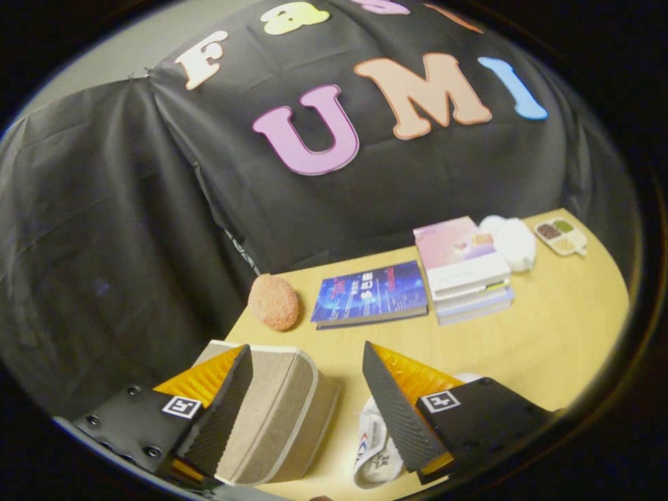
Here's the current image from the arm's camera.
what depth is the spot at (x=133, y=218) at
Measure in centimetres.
about 49.7 centimetres
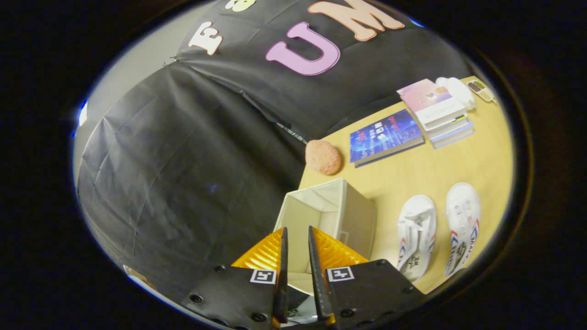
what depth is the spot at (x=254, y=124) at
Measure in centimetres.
about 76.8 centimetres
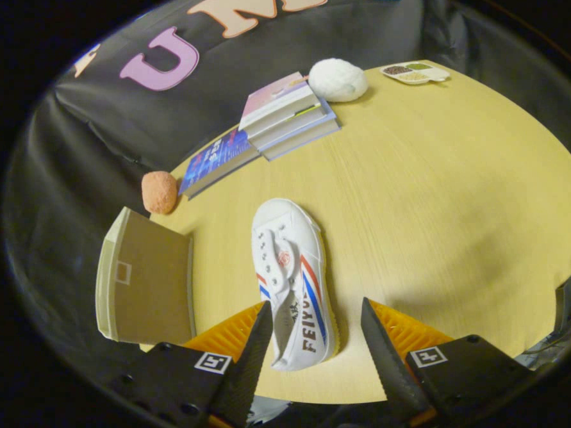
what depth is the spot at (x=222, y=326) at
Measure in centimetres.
about 10.4 centimetres
